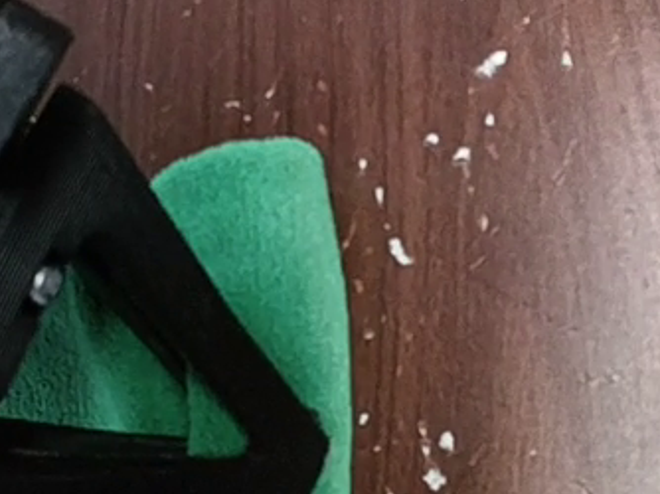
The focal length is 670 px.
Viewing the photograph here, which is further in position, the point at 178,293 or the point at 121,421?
the point at 121,421

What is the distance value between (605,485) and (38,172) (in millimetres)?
115

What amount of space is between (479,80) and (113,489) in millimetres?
110

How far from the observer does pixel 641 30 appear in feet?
0.439

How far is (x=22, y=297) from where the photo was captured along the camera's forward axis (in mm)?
75

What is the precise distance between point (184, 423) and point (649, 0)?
138 millimetres

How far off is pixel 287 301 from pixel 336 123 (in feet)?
0.137

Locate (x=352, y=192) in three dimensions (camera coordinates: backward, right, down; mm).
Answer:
(-144, 5, -12)

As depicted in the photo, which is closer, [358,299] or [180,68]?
[358,299]

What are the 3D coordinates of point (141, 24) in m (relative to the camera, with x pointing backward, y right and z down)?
(-0.167, -0.049, -0.060)

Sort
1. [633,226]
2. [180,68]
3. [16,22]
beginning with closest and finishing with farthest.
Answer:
[16,22] < [633,226] < [180,68]

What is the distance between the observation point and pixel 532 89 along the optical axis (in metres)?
0.138

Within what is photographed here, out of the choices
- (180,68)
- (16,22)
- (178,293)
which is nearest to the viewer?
(16,22)

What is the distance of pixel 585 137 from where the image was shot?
13.3cm

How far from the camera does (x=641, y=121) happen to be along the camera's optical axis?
0.131m

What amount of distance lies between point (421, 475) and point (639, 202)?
0.233 feet

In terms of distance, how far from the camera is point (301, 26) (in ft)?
0.507

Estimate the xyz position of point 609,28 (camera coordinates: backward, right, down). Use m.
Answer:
(-0.136, 0.063, -0.049)

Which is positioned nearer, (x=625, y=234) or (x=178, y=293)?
(x=178, y=293)

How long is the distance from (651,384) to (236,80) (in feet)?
0.375

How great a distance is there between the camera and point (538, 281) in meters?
0.130

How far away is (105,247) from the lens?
0.085m

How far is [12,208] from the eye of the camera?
72 millimetres
